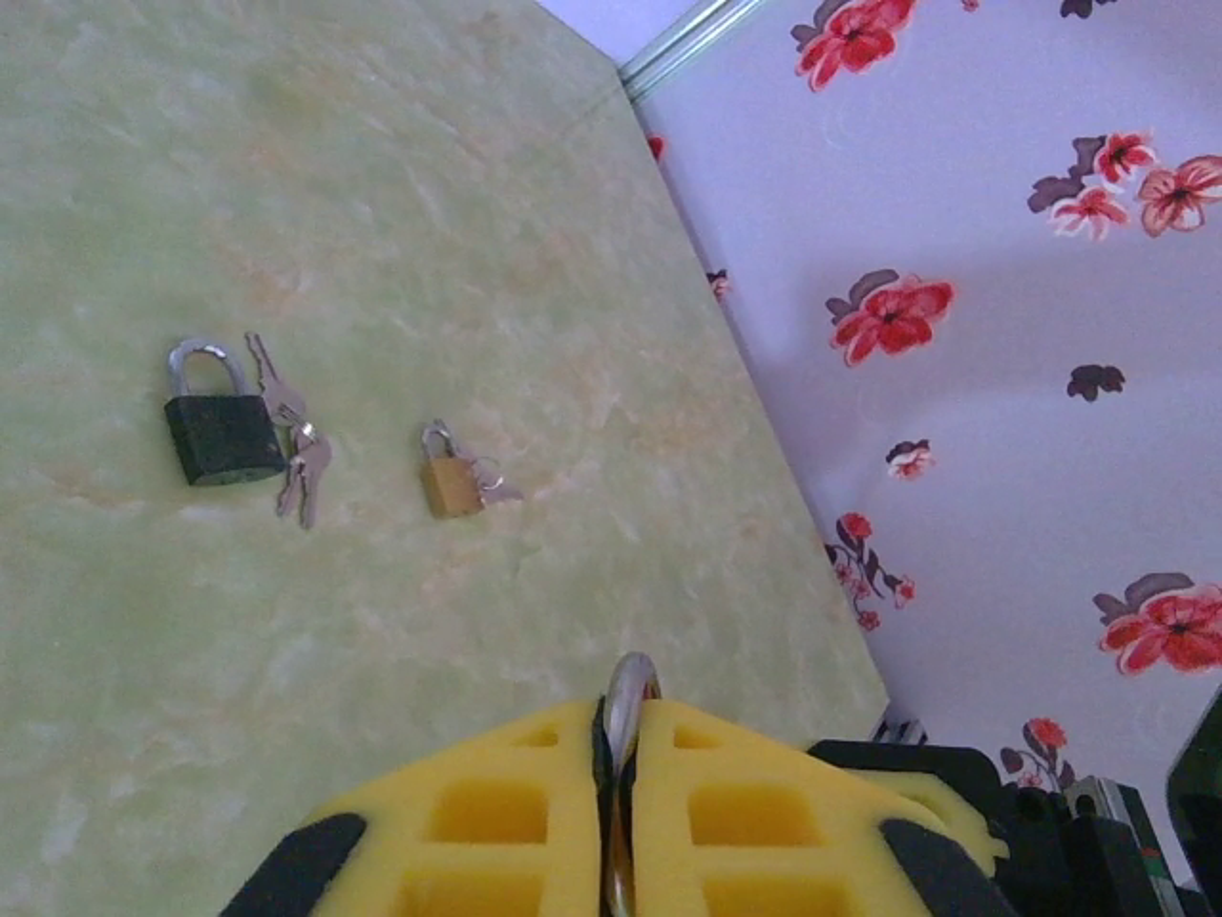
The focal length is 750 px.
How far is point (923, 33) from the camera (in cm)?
69.2
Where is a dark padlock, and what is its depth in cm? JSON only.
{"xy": [226, 444], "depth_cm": 24.2}
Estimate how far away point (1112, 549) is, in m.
0.64
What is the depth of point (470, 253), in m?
0.43
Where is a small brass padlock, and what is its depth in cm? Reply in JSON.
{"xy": [447, 476], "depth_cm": 32.5}
